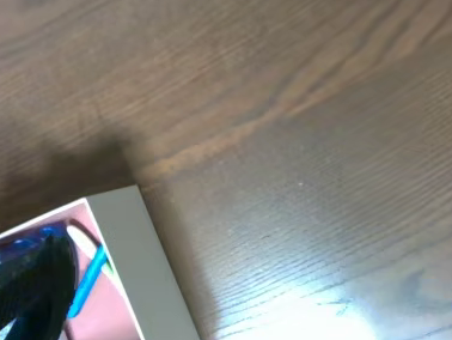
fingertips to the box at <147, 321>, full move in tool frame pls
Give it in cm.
9.7 centimeters to the left; 20.3 centimeters down; 14.9 centimeters forward
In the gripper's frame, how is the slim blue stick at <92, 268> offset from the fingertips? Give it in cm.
17.4 centimeters to the left; 21.5 centimeters down; 21.9 centimeters forward
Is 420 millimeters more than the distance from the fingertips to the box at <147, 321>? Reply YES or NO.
YES
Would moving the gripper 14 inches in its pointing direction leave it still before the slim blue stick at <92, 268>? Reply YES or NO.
NO
